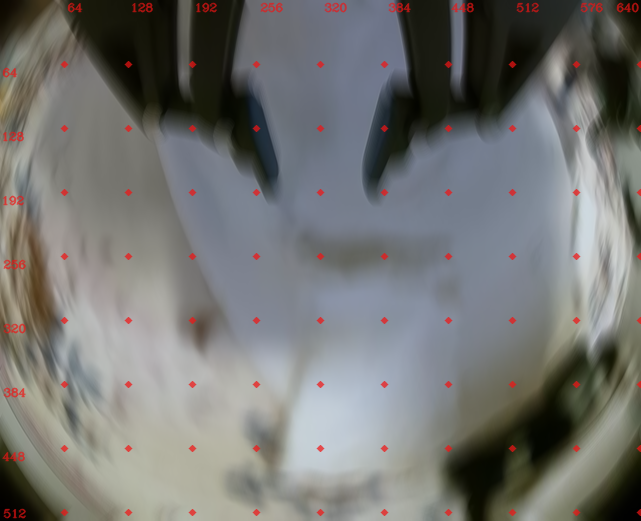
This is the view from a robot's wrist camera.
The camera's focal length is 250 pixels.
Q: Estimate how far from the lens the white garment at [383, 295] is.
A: About 8.0 inches.
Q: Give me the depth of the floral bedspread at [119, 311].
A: Approximately 6.5 inches.
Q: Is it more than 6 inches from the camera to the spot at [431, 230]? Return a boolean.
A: True
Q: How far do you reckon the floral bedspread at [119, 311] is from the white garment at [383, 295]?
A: About 9.7 inches.
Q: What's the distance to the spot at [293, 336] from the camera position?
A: 7.6 inches.
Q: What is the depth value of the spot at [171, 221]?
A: Maybe 6.8 inches.
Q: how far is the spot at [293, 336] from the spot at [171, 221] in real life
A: Estimated: 5.5 inches.
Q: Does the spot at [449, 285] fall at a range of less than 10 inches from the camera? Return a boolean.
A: True
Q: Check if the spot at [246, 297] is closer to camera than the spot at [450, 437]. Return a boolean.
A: True
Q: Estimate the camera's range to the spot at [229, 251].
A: The camera is 7.2 inches from the spot at [229, 251].
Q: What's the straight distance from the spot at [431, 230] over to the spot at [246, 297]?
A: The distance is about 6.6 inches.
